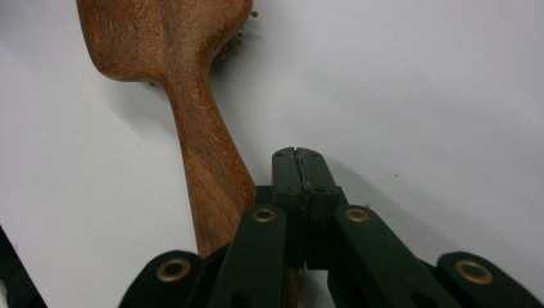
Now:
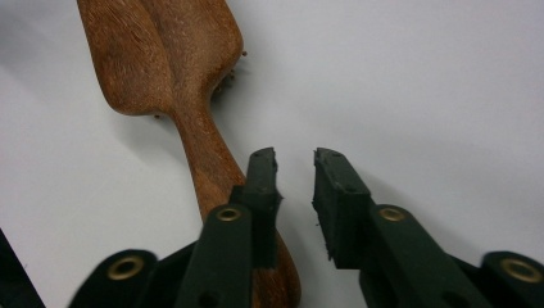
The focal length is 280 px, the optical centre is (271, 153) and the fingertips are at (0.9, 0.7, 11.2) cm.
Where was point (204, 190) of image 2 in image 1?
[194, 176]
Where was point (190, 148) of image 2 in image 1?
[182, 124]
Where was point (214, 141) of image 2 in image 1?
[210, 118]
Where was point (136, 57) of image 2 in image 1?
[125, 10]
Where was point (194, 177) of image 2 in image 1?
[185, 159]
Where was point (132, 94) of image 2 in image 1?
[120, 55]
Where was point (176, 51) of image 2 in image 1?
[171, 6]
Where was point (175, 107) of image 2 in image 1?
[167, 74]
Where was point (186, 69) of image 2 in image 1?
[182, 29]
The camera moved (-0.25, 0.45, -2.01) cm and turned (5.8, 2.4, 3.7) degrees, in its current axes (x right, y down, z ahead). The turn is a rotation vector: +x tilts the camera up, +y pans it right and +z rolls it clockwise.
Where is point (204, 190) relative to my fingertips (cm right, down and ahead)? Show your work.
Match in image 1: (194, 176)
Lens distortion: small
Corrected for the turn = (194, 176) rotated by (-5.8, -2.4, -3.7) degrees = (183, 211)
Disparity in x = 183 - 204 = -21 px
Pixels from centre = 183 - 271 = -88 px
Depth = (focal length * move right - pixels from centre * move ahead) / disparity = (280 * (-0.25) - (-88) * (-2.01)) / (-21) = (-70 - 176.88) / (-21) = -246.88 / (-21) = 11.8 cm
Right of the camera = (x - centre x) * depth / focal length = (204 - 271) * 11.8 / 280 = -2.8 cm
Down from the camera = (y - centre y) * depth / focal length = (190 - 153) * 11.8 / 280 = 1.6 cm
Offset = (right, down, depth) - fingertips = (-2.8, 1.6, 11.8) - (0.9, 0.7, 11.2) = (-3.7, 0.9, 0.6) cm
Between the fingers? maybe
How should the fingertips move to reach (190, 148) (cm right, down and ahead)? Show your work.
Match in image 1: (182, 124)
Lens distortion: small
Corrected for the turn = (182, 124) rotated by (-5.8, -2.4, -3.7) degrees = (169, 158)
Disparity in x = 169 - 190 = -21 px
Pixels from centre = 169 - 271 = -102 px
Depth = (focal length * move right - pixels from centre * move ahead) / disparity = (280 * (-0.25) - (-102) * (-2.01)) / (-21) = (-70 - 205.02) / (-21) = -275.02 / (-21) = 13.1 cm
Right of the camera = (x - centre x) * depth / focal length = (190 - 271) * 13.1 / 280 = -3.8 cm
Down from the camera = (y - centre y) * depth / focal length = (148 - 153) * 13.1 / 280 = -0.2 cm
Offset = (right, down, depth) - fingertips = (-3.8, -0.2, 13.1) - (0.9, 0.7, 11.2) = (-4.7, -0.9, 1.9) cm
Between the fingers? no
